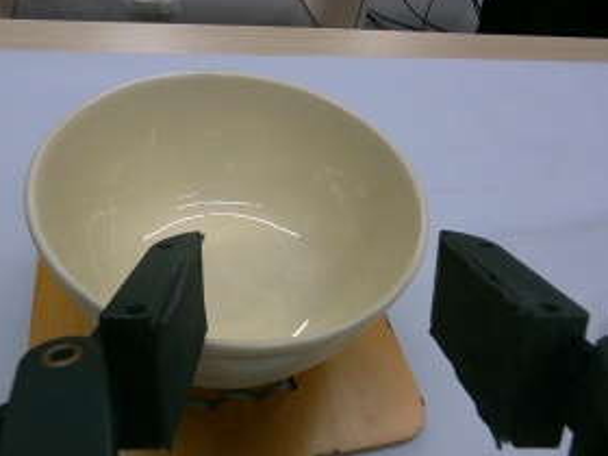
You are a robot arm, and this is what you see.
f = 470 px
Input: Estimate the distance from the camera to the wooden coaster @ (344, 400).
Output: 172 mm
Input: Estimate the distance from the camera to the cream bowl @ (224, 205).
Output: 203 mm
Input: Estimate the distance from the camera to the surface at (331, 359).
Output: 183 mm
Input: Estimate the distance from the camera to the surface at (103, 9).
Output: 1743 mm
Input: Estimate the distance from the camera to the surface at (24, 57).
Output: 285 mm
